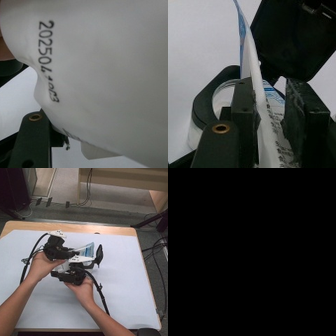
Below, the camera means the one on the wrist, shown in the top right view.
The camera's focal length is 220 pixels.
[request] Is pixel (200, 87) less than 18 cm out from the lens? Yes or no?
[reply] No
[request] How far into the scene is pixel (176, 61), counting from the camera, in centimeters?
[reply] 29.5 cm
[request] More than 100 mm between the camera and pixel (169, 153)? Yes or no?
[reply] Yes
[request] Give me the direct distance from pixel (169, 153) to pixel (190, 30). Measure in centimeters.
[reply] 19.7 cm
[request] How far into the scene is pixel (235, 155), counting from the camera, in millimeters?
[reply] 62 mm
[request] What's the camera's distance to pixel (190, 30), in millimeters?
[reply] 338 mm
